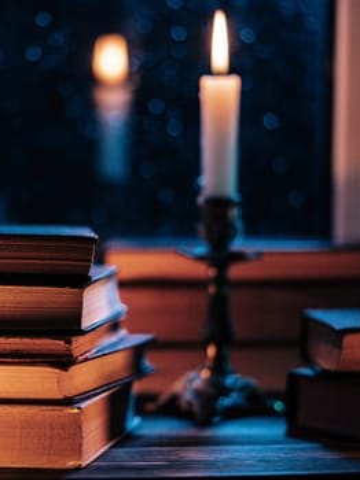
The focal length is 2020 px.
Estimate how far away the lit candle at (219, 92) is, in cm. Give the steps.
Opposite edges: (220, 10), (219, 197)
True span ≈ 14.8 cm
Span in the image = √((220 - 219)² + (197 - 10)²) = 187 px
Depth = focal length · true span / span in the image = 2020 · 14.8 / 187 = 159.9 cm
